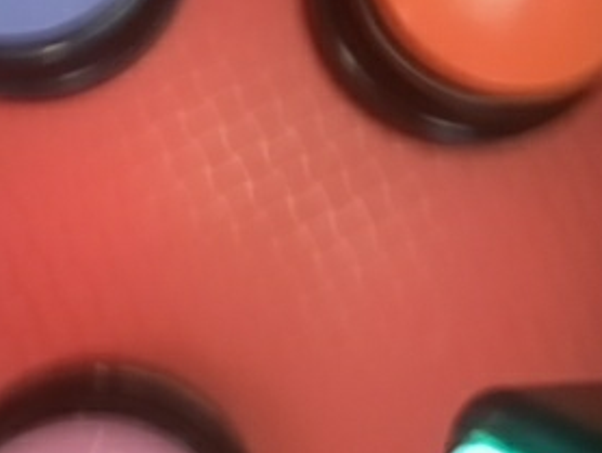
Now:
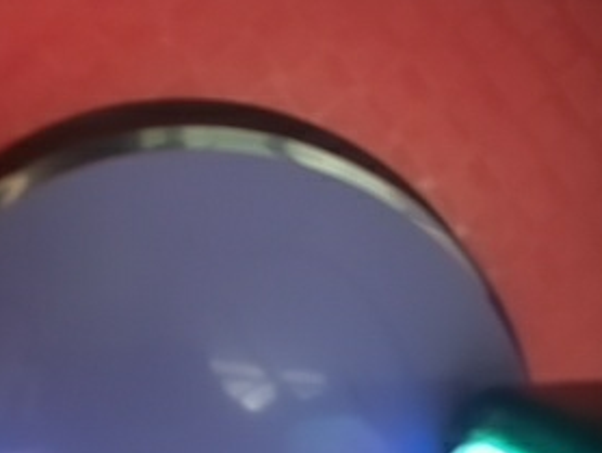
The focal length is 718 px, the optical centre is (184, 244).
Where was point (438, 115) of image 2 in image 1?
out of view
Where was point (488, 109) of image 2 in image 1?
out of view
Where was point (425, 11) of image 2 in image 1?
out of view
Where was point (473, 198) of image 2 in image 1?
out of view
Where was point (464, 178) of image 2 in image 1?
out of view
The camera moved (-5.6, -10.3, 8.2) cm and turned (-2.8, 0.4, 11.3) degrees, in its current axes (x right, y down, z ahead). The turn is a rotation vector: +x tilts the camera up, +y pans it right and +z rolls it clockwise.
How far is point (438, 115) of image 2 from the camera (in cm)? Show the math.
Same point in image 1: out of view, so can't triangulate
Estimated depth: about 9.9 cm
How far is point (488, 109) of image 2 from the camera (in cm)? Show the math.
Same point in image 1: out of view, so can't triangulate
Estimated depth: about 10.0 cm
